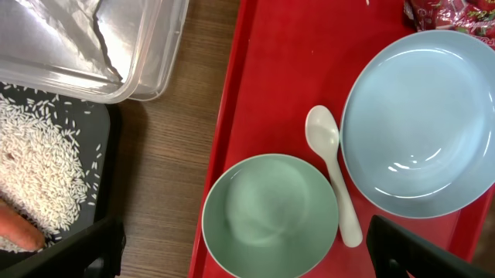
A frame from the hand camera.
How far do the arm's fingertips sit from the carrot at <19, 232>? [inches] It's 10.0 inches.
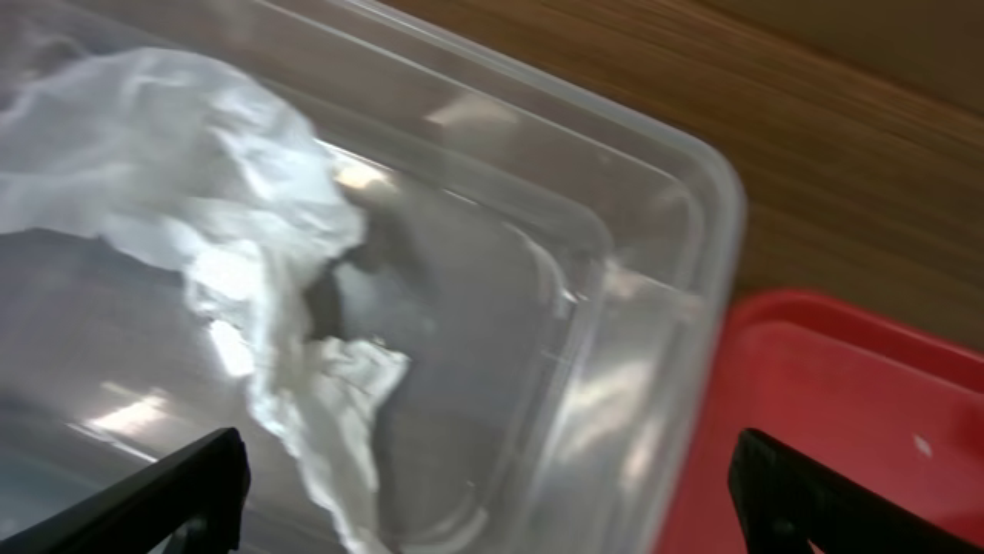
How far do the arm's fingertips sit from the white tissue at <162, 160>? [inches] It's 6.9 inches.
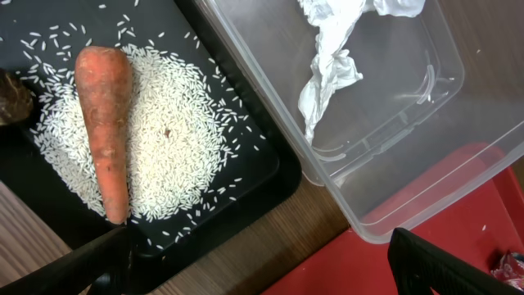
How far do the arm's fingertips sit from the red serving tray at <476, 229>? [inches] It's 13.2 inches.
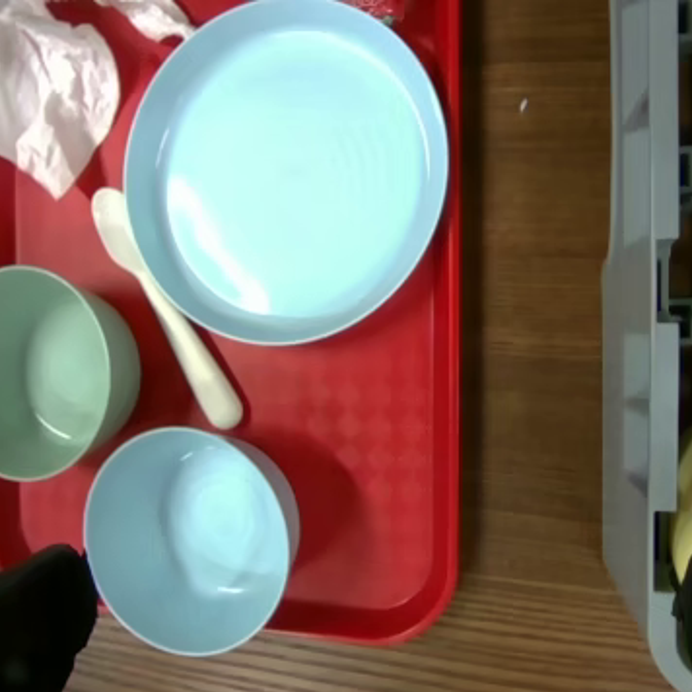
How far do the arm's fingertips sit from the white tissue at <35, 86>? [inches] It's 15.2 inches.
